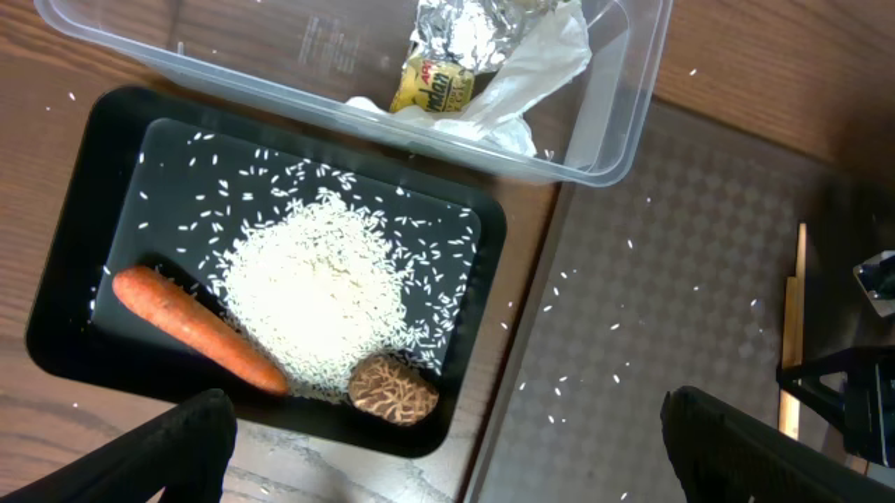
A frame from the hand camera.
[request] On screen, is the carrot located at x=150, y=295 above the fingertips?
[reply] Yes.
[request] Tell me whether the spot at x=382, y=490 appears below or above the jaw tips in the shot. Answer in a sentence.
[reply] The spot at x=382, y=490 appears below the jaw tips in the shot.
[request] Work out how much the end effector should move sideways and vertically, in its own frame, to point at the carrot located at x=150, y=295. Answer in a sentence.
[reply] The alignment correction needed for the carrot located at x=150, y=295 in the tool frame is 19.8 cm to the left and 8.4 cm down.
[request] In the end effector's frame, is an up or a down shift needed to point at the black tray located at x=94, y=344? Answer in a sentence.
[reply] In the end effector's frame, pointing straight at the black tray located at x=94, y=344 requires the gripper to move down.
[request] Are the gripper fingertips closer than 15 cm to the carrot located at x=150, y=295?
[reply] no
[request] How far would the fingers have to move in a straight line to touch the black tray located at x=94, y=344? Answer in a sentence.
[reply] Measured at the fingertips, my distance to the black tray located at x=94, y=344 is 33.6 cm.
